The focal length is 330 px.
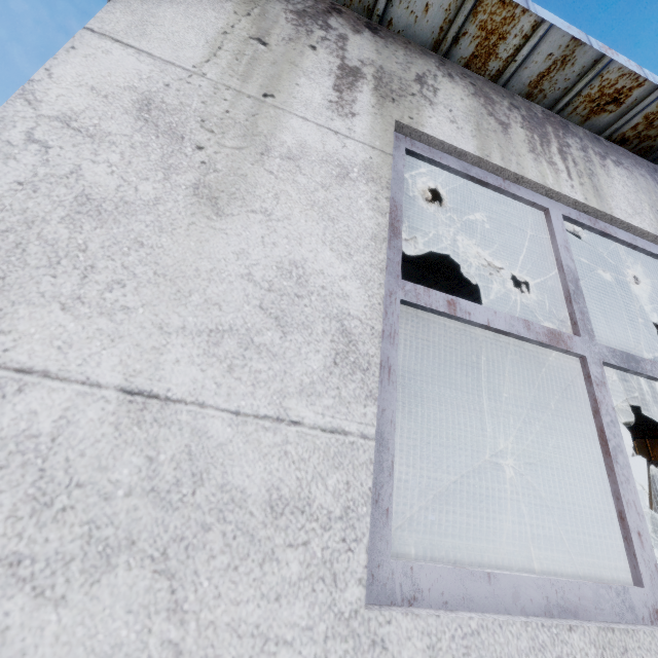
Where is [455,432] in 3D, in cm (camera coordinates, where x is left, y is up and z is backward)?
(-535, -435, -1386)

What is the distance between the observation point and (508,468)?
712 inches

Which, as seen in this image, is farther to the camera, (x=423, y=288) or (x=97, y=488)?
(x=423, y=288)

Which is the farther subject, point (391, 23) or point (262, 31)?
point (391, 23)

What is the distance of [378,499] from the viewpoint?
1.00m

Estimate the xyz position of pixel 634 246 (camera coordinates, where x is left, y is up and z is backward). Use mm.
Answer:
(-2059, 557, -2215)

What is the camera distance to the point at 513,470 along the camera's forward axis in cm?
1775

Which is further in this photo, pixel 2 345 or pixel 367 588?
pixel 367 588

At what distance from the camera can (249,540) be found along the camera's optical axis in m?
0.81

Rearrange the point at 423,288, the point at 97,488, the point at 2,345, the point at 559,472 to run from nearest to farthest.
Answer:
the point at 97,488
the point at 2,345
the point at 423,288
the point at 559,472

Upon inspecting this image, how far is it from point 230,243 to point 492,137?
1.88m

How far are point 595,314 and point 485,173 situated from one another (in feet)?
14.7

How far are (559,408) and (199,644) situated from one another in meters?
11.7

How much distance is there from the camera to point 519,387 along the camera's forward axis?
29.9ft

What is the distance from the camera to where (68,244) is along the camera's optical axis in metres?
0.96

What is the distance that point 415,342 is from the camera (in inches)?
289

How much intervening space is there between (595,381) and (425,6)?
8.00 ft

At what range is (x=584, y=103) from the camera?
8.01 feet

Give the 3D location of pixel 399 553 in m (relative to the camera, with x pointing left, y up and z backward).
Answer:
(-3.44, -10.97, -16.06)

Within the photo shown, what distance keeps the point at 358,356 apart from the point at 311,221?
57 cm

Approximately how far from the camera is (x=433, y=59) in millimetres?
2254

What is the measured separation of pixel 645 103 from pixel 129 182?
3.42 metres

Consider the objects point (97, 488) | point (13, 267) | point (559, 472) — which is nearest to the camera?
point (97, 488)
